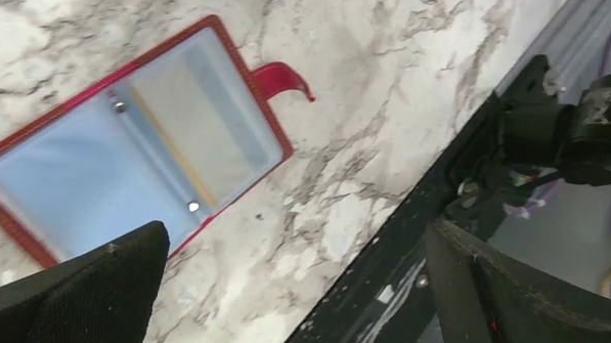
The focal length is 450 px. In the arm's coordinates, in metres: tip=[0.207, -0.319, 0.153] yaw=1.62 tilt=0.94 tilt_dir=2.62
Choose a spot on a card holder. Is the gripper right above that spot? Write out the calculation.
Card holder: pixel (158, 145)
Going straight down, the gripper lands at: (166, 183)
Gap right in the image ≈ -0.004 m
Gap up in the image ≈ 0.021 m
Image right, in the arm's axes = (cos(yaw), sin(yaw)) = (cos(1.62), sin(1.62)) = (-0.049, 0.999)
Image up, in the arm's axes = (-sin(yaw), cos(yaw)) = (-0.999, -0.049)
Move = gap right × image right + gap up × image up = -0.004 × (-0.049, 0.999) + 0.021 × (-0.999, -0.049) = (-0.021, -0.005) m
Goal = tip + move = (0.207, -0.319) + (-0.021, -0.005) = (0.186, -0.324) m
Length of the move = √((-0.021)² + (-0.005)²) = 0.022 m
Lined up (within 0.02 m)? 0.022 ≥ 0.02, so no
